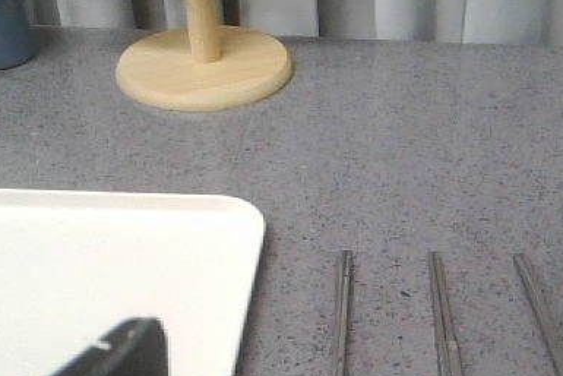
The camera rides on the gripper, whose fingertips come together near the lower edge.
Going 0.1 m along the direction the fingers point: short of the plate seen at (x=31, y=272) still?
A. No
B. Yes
B

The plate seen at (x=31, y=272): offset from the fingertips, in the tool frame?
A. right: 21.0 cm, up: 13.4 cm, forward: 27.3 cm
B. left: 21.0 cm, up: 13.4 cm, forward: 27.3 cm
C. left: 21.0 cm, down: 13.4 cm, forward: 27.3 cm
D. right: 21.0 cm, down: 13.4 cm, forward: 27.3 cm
C

